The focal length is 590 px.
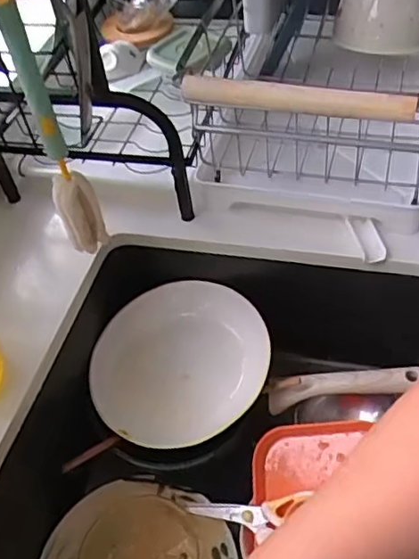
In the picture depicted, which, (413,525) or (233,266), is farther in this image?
(233,266)

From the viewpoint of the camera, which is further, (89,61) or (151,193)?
(151,193)

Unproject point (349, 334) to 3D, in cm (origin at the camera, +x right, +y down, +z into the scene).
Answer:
(16.7, 6.6, 70.2)

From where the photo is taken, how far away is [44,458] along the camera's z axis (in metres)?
0.610

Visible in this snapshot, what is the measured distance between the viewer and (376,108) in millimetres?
436

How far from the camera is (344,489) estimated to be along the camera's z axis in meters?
0.335

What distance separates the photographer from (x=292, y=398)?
629 mm

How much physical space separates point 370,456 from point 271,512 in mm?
257

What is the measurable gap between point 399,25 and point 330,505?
0.580m

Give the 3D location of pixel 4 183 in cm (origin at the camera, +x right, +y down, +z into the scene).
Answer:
(-24.2, -11.4, 69.9)

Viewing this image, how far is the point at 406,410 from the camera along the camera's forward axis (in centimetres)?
33.7

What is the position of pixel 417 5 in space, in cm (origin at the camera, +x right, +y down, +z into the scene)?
(25.2, -33.2, 70.4)

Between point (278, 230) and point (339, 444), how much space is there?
0.225 metres

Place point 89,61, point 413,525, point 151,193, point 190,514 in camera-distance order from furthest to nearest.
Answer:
point 151,193, point 190,514, point 89,61, point 413,525

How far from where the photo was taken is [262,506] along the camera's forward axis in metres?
0.568

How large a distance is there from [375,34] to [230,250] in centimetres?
33.0

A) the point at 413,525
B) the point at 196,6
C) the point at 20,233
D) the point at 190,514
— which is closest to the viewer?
the point at 413,525

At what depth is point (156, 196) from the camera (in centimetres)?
66.8

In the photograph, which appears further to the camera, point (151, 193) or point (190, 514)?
point (151, 193)

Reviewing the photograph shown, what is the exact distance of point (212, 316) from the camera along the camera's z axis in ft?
2.224

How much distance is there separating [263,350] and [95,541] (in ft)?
0.839

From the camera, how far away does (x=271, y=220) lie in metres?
0.633

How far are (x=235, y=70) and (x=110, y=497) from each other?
54.4 cm
